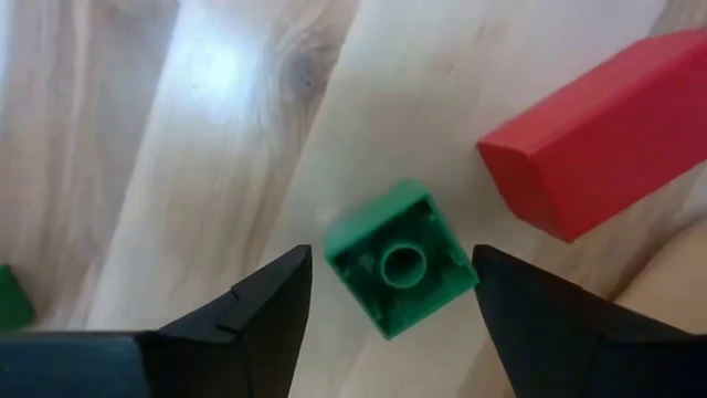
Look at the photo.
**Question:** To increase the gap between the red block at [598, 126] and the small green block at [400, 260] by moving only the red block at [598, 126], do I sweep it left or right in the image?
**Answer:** Right.

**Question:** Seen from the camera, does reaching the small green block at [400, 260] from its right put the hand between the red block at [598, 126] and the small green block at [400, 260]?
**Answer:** Yes.

